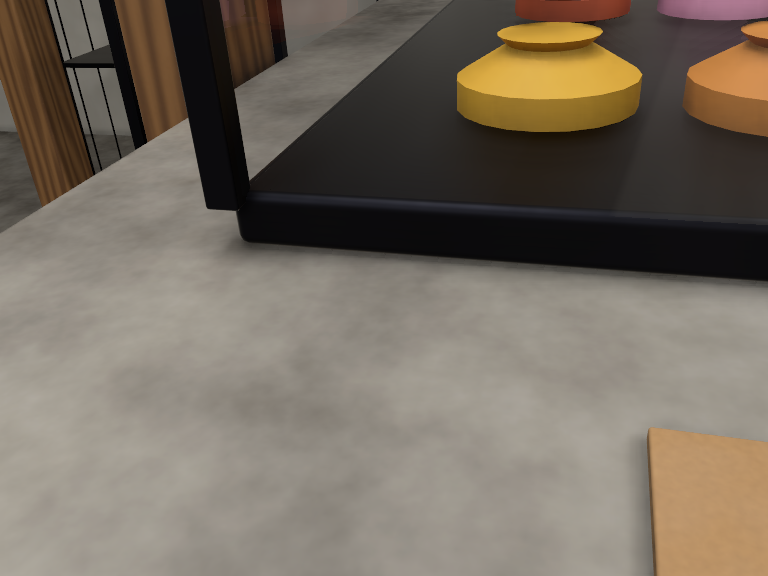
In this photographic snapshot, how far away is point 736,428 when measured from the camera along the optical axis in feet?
1.281

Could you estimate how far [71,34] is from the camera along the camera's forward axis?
390.8 cm

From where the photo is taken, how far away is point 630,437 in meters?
0.389

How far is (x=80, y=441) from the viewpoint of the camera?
0.413m

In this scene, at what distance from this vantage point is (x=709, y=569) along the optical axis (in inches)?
11.95

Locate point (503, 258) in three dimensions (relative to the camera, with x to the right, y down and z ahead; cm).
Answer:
(9.3, -2.3, 55.9)

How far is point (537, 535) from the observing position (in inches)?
13.25

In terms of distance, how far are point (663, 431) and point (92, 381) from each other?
0.348 meters

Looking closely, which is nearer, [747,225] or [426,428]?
[426,428]

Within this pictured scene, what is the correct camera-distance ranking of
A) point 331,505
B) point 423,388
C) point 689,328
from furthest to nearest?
point 689,328 > point 423,388 > point 331,505

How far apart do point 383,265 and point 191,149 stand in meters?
0.392

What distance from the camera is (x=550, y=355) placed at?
0.458m

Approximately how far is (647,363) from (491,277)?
0.143 m

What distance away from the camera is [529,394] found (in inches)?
16.76

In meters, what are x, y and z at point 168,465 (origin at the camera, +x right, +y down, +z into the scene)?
(-0.118, 0.097, 0.392)

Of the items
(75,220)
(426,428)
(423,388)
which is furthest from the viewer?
(75,220)

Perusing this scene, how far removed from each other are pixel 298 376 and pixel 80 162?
104.42 inches

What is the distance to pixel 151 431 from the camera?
417 millimetres

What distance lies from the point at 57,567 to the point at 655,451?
29.8 cm

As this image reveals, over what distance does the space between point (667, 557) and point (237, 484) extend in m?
0.211

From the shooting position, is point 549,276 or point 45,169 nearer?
point 549,276

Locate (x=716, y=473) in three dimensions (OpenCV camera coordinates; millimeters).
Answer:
(163, 91, 350)

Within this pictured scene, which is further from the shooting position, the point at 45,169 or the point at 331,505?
the point at 45,169
